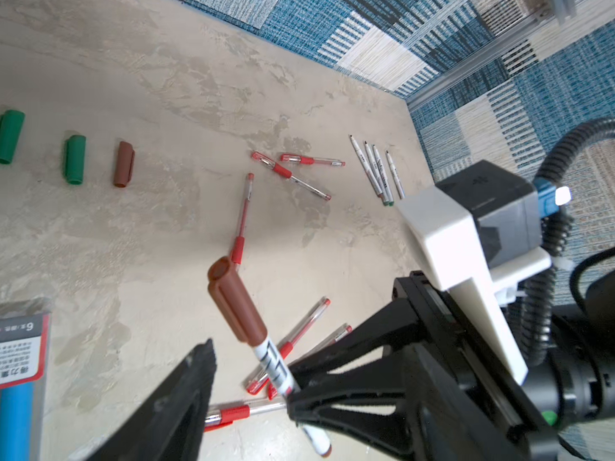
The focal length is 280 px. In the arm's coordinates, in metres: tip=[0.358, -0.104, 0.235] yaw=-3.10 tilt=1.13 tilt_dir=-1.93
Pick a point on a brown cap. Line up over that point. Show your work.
Brown cap: at (235, 301)
Going straight down, the gripper lands at: (147, 367)
Error right in the image ≈ -0.016 m (measured parallel to the ground, though from here the point appears right of the landing spot)
Error up in the image ≈ 0.021 m
Image right, in the arm's axes = (cos(yaw), sin(yaw)) = (cos(-3.10), sin(-3.10)) = (-0.999, -0.042)
Image up, in the arm's axes = (-sin(yaw), cos(yaw)) = (0.042, -0.999)
Move = error right * image right + error up * image up = -0.016 * (-0.999, -0.042) + 0.021 * (0.042, -0.999) = (0.017, -0.020) m
Target = tip + move = (0.358, -0.104) + (0.017, -0.020) = (0.375, -0.124) m
Length of the move = sqrt(0.017^2 + (-0.020)^2) = 0.026 m
Lined up before moving (within 0.02 m)? 0.026 >= 0.02, so no
